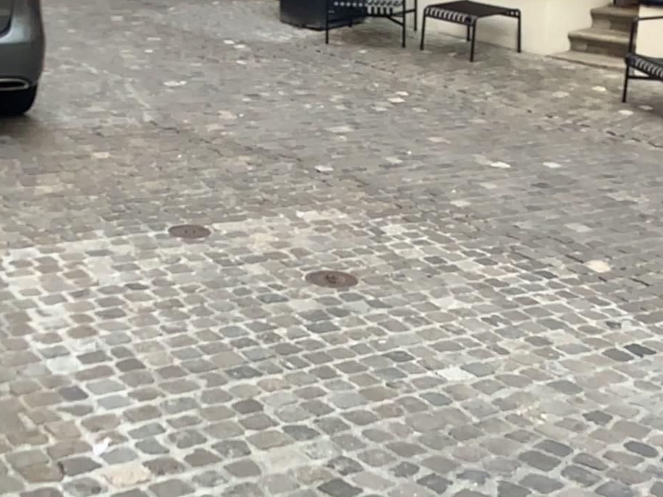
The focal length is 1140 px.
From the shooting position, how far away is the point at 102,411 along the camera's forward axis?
3.18 m

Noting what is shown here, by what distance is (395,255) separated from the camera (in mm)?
4848

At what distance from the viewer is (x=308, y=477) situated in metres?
2.92

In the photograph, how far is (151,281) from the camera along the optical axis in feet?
13.9

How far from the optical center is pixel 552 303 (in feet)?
14.7

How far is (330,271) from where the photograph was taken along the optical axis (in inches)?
179

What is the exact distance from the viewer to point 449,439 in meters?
3.22

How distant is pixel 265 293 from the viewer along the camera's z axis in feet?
13.9
